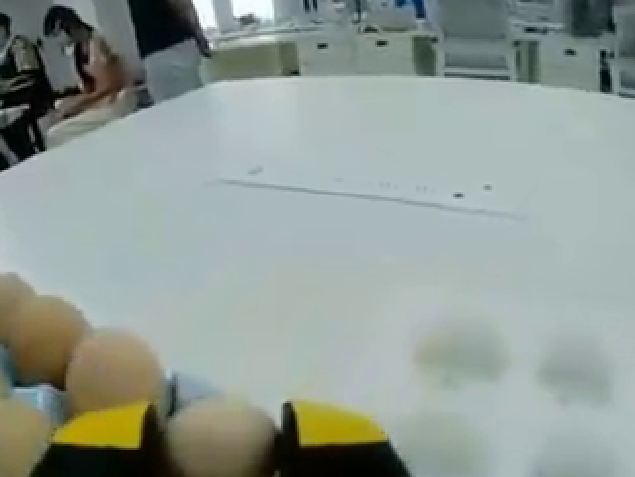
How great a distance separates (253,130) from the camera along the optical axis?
549 mm

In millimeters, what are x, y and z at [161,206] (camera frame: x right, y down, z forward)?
(-143, -29, 356)

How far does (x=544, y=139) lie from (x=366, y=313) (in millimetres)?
365

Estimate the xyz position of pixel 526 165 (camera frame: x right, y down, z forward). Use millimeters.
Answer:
(216, -68, 373)

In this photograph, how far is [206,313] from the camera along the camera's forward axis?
22.3 centimetres

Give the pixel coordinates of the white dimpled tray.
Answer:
(604, 405)

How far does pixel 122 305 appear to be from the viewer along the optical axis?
0.757 feet

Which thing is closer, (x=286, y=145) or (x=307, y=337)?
(x=307, y=337)

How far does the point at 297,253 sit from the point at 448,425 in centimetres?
15.5

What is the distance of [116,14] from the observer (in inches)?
134.30

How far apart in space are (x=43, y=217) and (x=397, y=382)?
376mm

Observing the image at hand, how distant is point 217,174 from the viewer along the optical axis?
413 mm

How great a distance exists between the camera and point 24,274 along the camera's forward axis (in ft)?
0.859

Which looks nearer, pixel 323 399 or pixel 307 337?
pixel 323 399

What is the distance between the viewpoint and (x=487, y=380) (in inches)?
6.66

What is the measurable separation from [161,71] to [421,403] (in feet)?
5.709

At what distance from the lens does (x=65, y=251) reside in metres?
0.293

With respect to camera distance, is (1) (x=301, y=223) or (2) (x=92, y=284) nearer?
(2) (x=92, y=284)

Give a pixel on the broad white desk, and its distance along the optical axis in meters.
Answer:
[372,257], 0.262 meters
